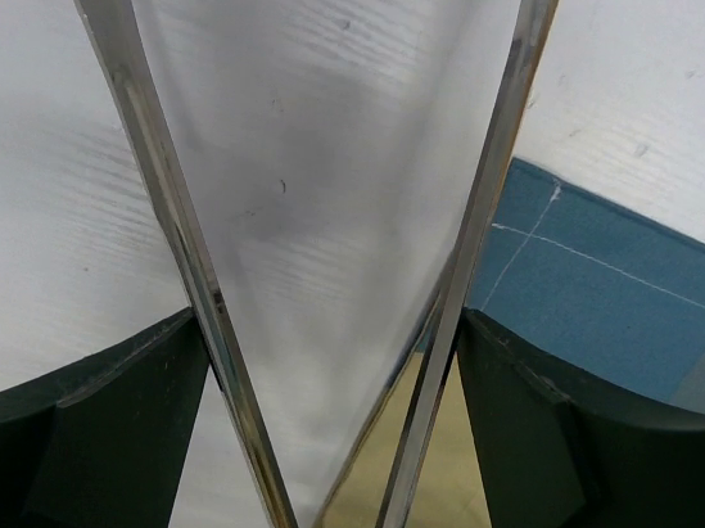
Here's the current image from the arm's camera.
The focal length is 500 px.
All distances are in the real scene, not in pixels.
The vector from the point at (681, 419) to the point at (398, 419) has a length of 0.163 m.
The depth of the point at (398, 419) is 0.221 m.
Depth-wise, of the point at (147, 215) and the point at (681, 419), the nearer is the point at (681, 419).
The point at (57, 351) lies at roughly 0.182 m from the camera.
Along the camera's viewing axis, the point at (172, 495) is 0.120 m out.
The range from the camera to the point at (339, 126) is 0.164 m.
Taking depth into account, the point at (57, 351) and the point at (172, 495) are 0.093 m apart.
